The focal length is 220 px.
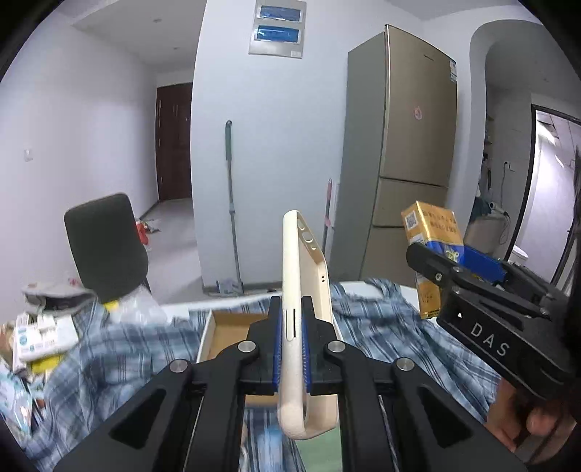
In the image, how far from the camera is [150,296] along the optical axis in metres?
0.413

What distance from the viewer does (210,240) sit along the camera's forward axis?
140.6 cm

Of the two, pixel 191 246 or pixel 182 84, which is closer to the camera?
pixel 191 246

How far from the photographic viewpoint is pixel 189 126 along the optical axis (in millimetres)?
3107

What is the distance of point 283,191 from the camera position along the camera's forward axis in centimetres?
136.5

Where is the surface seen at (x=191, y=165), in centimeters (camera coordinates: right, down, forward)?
(-58.2, -47.2, 117.0)

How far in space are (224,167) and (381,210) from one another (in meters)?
0.904

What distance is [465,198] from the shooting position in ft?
3.927

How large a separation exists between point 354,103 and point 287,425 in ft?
4.590

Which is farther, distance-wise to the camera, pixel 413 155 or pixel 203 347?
pixel 413 155

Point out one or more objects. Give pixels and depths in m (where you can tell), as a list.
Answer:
- blue plaid cloth [381,320]: 0.430 m
- open cardboard box [225,326]: 0.407 m
- cream phone case [307,290]
- dark chair [105,243]: 0.732 m
- white table [185,308]: 0.450 m
- gold-and-blue cigarette pack [431,232]: 0.136 m

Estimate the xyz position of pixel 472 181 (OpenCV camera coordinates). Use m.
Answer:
(1.302, -0.455, 1.144)

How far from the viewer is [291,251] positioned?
0.135 m

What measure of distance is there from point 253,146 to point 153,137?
306.9 cm

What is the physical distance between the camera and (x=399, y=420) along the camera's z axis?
46 mm

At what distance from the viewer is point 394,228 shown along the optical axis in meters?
1.076

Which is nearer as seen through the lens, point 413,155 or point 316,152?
point 413,155

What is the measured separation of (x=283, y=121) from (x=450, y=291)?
1331mm
